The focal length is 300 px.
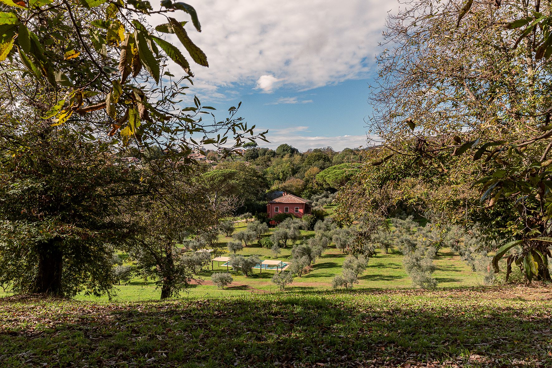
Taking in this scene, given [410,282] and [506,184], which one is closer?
[506,184]

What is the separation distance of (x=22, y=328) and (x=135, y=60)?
5.80 metres

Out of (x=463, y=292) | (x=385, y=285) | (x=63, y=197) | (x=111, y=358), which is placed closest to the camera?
(x=111, y=358)

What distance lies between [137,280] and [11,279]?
1231 cm

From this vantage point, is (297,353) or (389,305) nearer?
(297,353)

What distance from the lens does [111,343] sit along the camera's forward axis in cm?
408

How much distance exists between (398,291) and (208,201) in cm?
731

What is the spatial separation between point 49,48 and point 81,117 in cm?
222

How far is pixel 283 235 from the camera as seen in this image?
31438mm

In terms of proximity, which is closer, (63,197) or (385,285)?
(63,197)

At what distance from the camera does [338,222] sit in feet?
26.9

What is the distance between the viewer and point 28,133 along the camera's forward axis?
16.0 ft

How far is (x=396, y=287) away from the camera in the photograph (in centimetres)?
1477

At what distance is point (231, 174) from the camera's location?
130 ft

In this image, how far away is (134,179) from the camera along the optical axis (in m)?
6.84

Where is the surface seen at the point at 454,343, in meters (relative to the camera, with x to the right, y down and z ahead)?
(2.60, 2.32, 4.32)

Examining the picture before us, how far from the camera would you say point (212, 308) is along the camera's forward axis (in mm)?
6230

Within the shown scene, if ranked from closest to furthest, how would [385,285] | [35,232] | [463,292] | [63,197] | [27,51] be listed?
1. [27,51]
2. [35,232]
3. [63,197]
4. [463,292]
5. [385,285]

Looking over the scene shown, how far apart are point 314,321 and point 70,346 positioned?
3673mm

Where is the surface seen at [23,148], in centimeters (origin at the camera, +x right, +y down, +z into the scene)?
(-332, -46, 392)

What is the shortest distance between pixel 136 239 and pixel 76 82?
715cm

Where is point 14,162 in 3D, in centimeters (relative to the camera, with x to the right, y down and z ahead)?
(-407, -33, 463)

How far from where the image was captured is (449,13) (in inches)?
264
